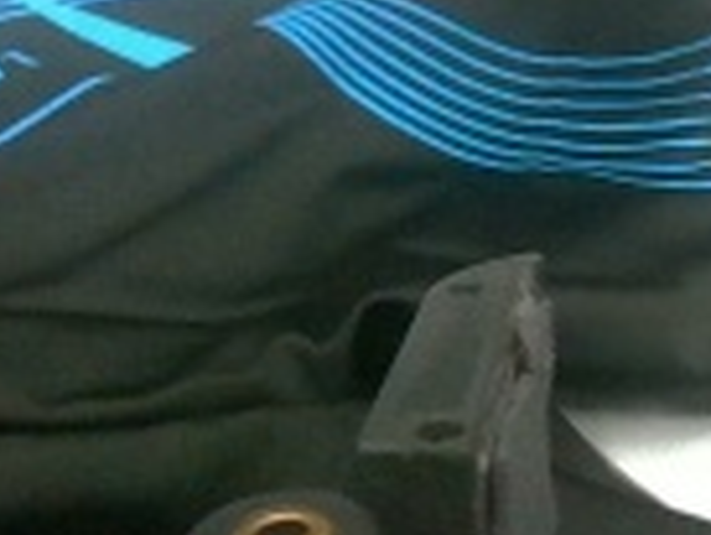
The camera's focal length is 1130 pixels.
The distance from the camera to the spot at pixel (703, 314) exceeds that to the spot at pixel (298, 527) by 13.9 cm.
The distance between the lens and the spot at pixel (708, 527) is 18.5 cm.
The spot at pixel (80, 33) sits 31.6 cm from the camera.
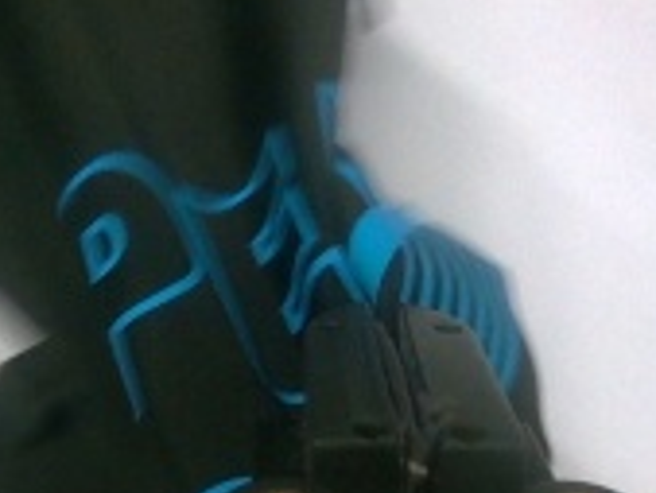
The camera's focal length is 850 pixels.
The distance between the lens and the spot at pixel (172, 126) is 18.6 cm.
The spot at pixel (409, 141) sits 25.4 cm from the camera.
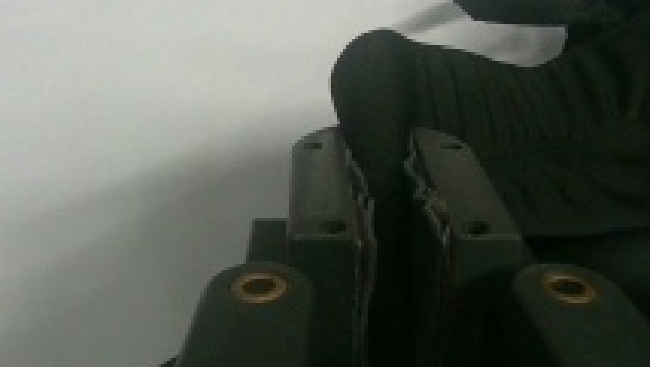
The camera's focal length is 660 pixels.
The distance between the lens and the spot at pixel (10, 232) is 14.7 cm.
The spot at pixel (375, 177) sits 11.1 cm from the camera.
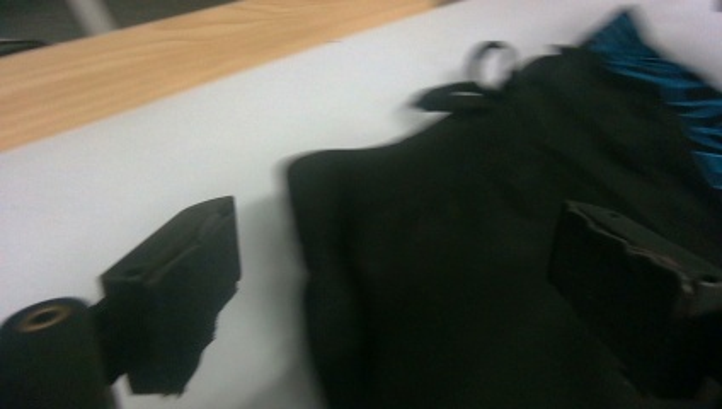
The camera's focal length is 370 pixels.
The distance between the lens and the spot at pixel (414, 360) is 13.6 cm.
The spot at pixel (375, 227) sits 15.8 cm from the camera.
